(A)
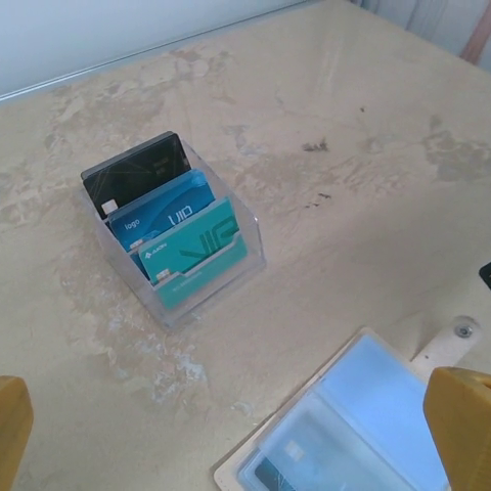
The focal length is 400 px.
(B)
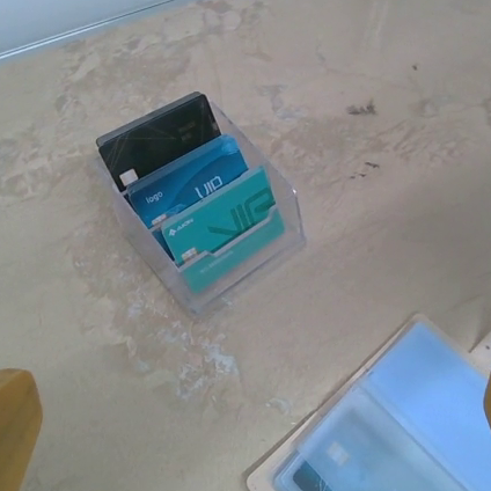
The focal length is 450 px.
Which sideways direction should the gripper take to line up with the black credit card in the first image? left
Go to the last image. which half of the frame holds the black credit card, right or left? left
